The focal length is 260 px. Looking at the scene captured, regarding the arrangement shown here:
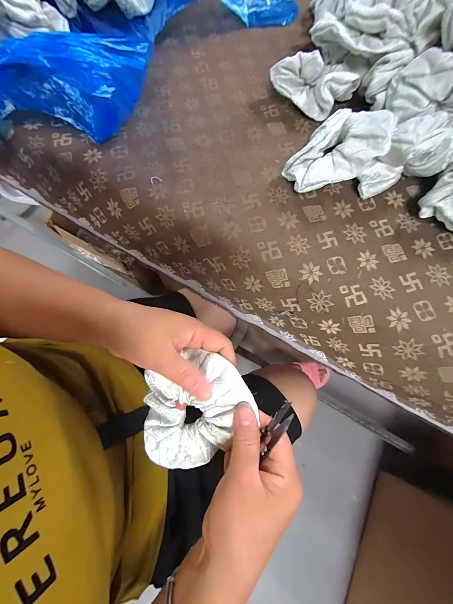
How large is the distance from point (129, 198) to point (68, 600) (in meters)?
0.32

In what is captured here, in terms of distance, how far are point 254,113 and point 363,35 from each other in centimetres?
14.9

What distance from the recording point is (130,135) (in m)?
0.32

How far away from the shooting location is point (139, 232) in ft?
1.04

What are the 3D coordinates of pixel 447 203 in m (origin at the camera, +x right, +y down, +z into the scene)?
(0.217, -0.097, 0.251)

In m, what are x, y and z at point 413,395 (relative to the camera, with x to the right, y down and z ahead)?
(0.210, 0.105, 0.287)

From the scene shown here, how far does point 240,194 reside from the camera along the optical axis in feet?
0.95

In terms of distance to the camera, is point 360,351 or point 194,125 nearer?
point 360,351

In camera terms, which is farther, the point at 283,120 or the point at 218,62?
the point at 218,62

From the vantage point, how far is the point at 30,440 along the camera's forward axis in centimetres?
17.2

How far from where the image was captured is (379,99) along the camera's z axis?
0.30m

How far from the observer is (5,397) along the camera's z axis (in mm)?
171

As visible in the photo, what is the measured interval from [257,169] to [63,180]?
24.1 centimetres

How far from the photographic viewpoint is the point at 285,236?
272 millimetres

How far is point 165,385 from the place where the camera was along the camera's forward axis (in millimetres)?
229

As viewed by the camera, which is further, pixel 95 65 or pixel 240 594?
pixel 95 65

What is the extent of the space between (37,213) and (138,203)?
3.960 feet

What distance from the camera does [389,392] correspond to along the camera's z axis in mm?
312

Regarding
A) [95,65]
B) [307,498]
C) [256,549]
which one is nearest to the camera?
[256,549]

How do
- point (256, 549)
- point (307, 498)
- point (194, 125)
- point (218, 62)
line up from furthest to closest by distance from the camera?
point (307, 498), point (218, 62), point (194, 125), point (256, 549)

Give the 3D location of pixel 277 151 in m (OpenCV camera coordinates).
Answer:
(0.063, -0.185, 0.312)

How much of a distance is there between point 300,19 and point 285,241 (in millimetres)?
418

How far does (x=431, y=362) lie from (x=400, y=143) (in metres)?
0.21
